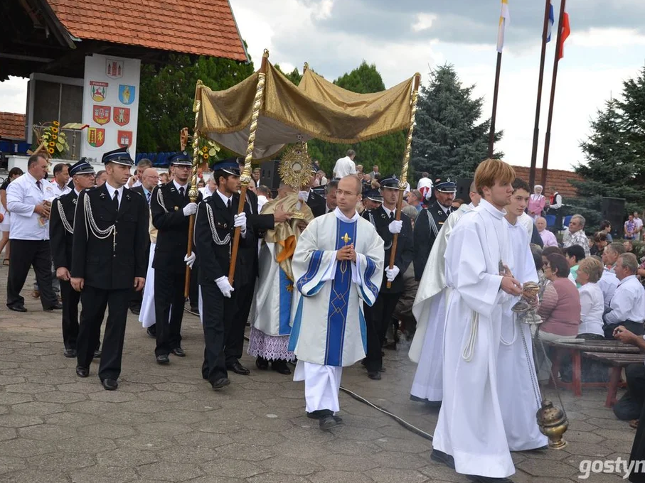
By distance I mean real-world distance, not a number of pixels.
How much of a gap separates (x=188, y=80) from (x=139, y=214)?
20.7 meters

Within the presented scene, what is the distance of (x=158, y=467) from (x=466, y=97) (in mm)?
30708

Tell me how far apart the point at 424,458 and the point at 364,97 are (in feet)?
13.0

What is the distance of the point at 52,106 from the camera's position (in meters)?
19.7

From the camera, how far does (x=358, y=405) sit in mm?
6794

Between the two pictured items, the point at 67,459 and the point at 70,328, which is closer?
the point at 67,459

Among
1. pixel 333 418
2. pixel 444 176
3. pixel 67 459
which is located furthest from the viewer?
pixel 444 176

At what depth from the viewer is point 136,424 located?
227 inches

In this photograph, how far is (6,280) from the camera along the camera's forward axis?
12.9 metres

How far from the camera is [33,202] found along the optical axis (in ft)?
33.3

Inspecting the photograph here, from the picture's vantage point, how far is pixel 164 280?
7936 millimetres

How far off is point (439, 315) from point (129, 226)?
286cm

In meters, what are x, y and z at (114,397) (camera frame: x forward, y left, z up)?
(6.45, 1.69, -1.27)

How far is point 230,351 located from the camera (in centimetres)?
770

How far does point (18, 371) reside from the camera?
709 cm

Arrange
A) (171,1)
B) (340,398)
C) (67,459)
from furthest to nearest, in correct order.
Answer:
1. (171,1)
2. (340,398)
3. (67,459)

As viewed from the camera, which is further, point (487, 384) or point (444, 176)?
point (444, 176)

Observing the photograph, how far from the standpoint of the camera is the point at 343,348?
6.14m

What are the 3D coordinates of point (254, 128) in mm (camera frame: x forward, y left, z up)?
(7333, 628, 1048)

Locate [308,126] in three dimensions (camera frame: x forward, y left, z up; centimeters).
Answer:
(773, 14, 113)

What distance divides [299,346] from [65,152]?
1307 centimetres

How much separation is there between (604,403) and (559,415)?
2462 millimetres
